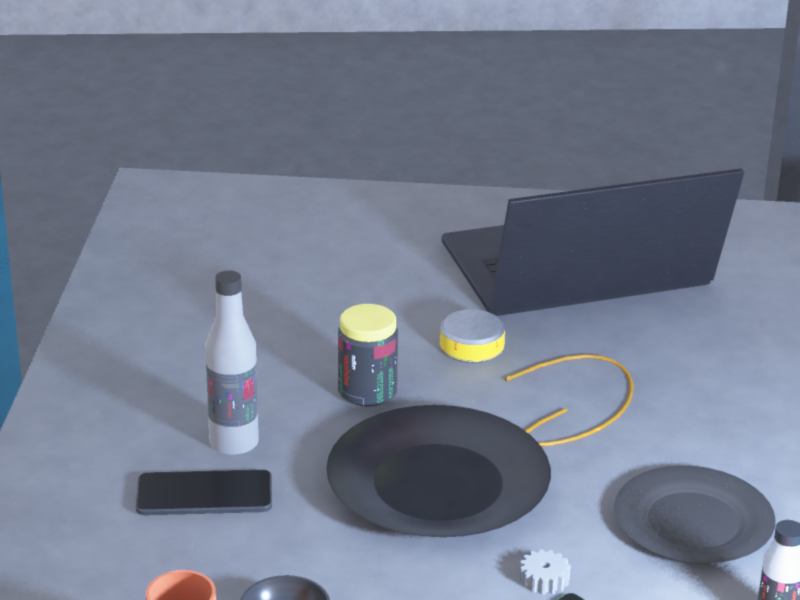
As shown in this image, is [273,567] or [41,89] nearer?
[273,567]

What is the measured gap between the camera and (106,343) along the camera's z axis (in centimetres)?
254.7

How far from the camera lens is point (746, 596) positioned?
212.2 centimetres

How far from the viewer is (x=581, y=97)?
5.336 m

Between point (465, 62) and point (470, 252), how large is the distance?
9.349 feet

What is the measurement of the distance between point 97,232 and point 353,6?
2976mm

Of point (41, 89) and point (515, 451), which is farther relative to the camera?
point (41, 89)

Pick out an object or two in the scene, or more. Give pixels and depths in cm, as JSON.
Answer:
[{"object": "laptop", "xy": [599, 243], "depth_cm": 257.3}, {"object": "can", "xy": [472, 336], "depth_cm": 250.9}]

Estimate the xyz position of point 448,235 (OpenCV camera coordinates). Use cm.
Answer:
(7.0, -9.3, 278.7)

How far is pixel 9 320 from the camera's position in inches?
129.83

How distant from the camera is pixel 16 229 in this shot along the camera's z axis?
4646mm

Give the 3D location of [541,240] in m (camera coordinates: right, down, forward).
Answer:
(0.186, -0.078, 2.536)

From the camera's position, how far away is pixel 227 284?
2.231m

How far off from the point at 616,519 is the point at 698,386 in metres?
0.311

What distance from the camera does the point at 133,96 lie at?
208.59 inches

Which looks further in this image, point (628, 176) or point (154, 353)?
point (628, 176)

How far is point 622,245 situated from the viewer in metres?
2.589

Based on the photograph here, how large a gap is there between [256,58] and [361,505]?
3.450 metres
